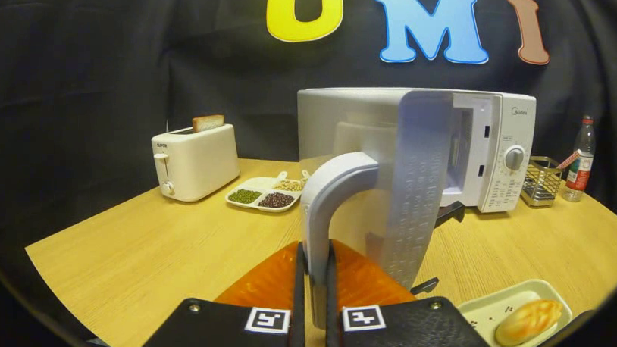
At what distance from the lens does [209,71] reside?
31.08 inches

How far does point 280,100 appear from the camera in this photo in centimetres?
75.8

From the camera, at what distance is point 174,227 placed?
0.398m

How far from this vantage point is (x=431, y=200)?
4.24 inches

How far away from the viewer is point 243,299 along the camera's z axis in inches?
3.42

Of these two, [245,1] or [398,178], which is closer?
[398,178]

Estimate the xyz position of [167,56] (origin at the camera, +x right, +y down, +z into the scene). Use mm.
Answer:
(-589, -529, 792)

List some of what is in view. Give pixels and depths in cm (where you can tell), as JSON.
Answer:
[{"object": "bench", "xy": [157, 249], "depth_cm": 31.9}, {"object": "pale tray", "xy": [483, 314]}]

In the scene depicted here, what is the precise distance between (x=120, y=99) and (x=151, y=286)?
74.4 centimetres

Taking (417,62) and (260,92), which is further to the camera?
(260,92)

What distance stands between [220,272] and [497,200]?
0.465m

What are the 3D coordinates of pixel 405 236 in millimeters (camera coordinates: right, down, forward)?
(48, 37, 113)

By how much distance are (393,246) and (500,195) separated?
0.375m

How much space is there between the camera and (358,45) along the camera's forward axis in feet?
2.057

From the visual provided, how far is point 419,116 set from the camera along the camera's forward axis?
9.0 cm

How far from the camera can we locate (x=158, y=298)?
221 millimetres

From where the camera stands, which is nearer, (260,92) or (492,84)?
(492,84)

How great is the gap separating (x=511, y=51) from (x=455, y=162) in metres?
0.519
